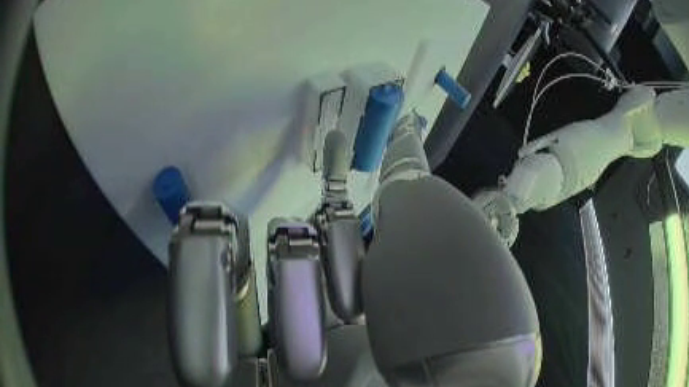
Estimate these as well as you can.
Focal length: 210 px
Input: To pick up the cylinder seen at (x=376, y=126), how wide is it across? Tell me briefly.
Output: The physical width of the cylinder seen at (x=376, y=126) comes out to 0.021 m.
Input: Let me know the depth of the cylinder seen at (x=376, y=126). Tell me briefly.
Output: The distance between the lens and the cylinder seen at (x=376, y=126) is 0.145 m.
